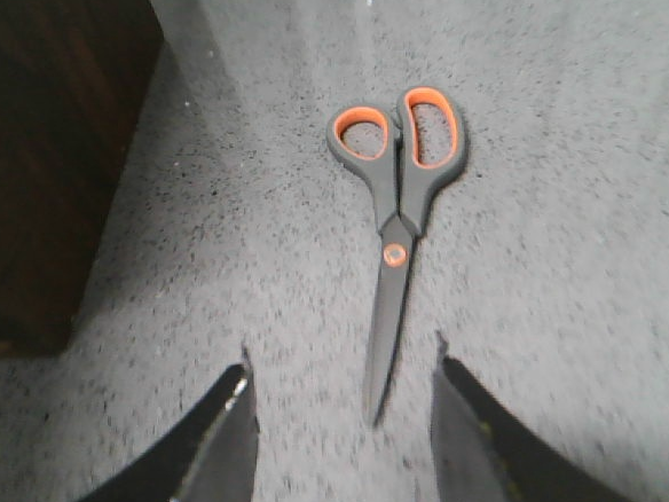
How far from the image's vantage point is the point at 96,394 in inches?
10.23

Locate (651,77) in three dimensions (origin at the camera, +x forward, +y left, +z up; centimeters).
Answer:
(32.4, -18.3, 10.0)

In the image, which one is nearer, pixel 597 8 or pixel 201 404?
pixel 201 404

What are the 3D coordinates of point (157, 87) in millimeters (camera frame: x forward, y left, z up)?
(381, 119, 110)

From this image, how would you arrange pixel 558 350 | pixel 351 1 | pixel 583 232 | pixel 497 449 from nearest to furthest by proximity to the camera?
pixel 497 449 → pixel 558 350 → pixel 583 232 → pixel 351 1

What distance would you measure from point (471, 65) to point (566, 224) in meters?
0.130

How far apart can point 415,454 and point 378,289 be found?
0.074 metres

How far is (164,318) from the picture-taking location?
27.8cm

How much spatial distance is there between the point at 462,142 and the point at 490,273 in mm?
77

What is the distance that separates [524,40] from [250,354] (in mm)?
260

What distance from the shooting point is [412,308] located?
0.262m

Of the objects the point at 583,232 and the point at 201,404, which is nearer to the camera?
the point at 201,404

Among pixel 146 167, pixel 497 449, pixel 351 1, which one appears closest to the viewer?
pixel 497 449

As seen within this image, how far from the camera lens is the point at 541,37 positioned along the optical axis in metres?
0.357

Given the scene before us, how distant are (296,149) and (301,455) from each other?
0.175 m

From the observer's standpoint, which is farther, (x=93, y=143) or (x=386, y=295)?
(x=93, y=143)

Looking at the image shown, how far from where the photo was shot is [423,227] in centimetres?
27.9

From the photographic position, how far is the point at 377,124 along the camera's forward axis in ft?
1.085

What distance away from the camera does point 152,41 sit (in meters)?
0.389

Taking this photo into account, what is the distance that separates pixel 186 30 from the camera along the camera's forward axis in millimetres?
416

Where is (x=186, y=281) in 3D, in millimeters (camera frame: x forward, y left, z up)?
(288, 76, -15)

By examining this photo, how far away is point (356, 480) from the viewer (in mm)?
224

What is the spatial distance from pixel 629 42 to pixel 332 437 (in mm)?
293
